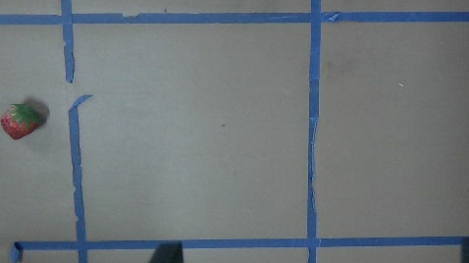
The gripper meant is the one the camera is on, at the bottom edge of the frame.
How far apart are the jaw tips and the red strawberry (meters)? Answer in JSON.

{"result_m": 0.382}

